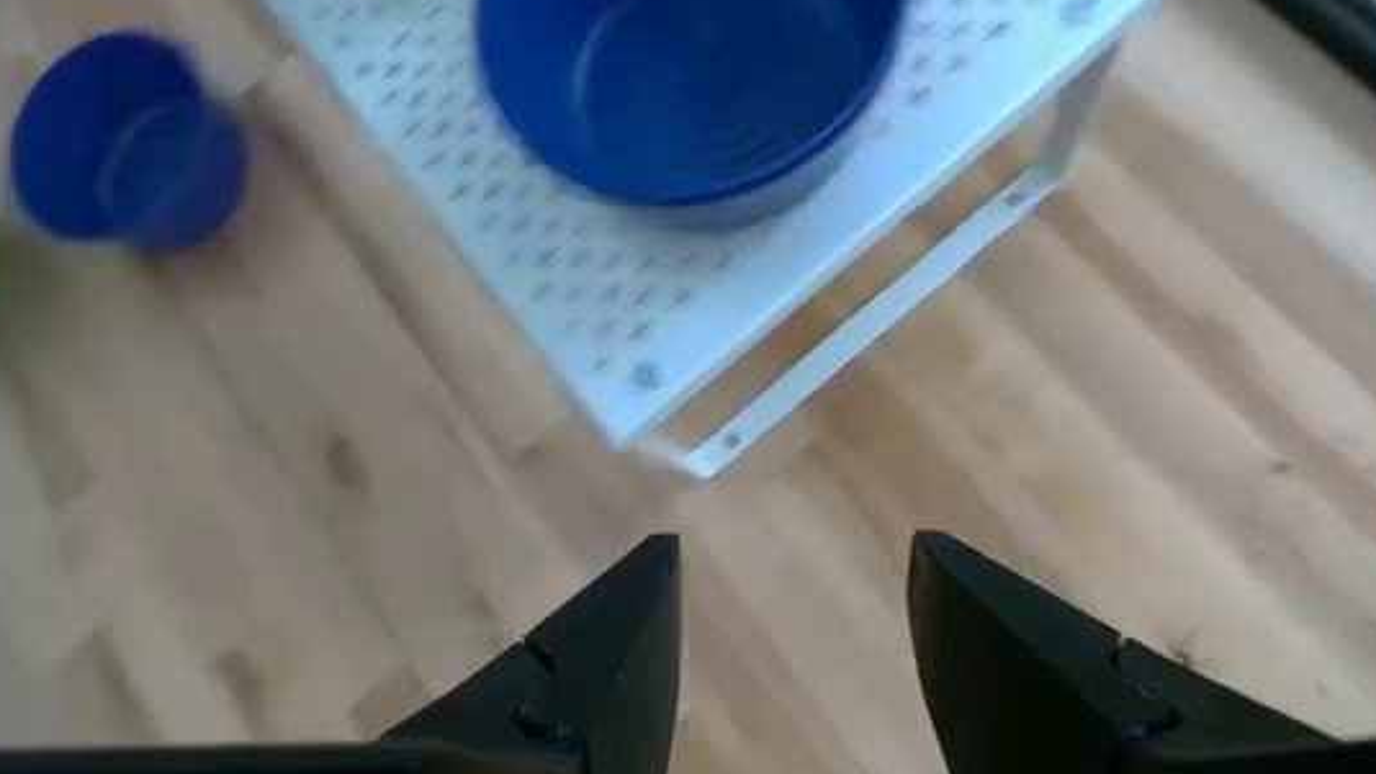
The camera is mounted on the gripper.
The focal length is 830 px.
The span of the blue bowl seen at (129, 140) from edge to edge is 120 millimeters.
